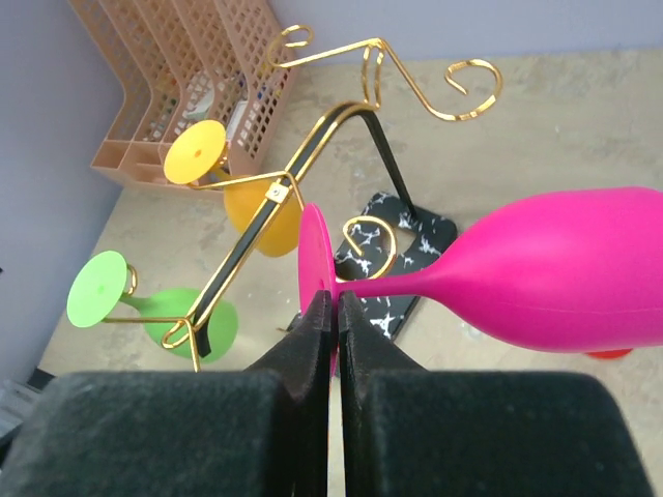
Comparing the spot at pixel <399, 217> with the spot at pixel <130, 244>, the nearer to the camera is the spot at pixel <399, 217>.
Measured from the camera, the spot at pixel <307, 87> is 787 millimeters away.
The depth of the spot at pixel <330, 128> is 348 millimeters.
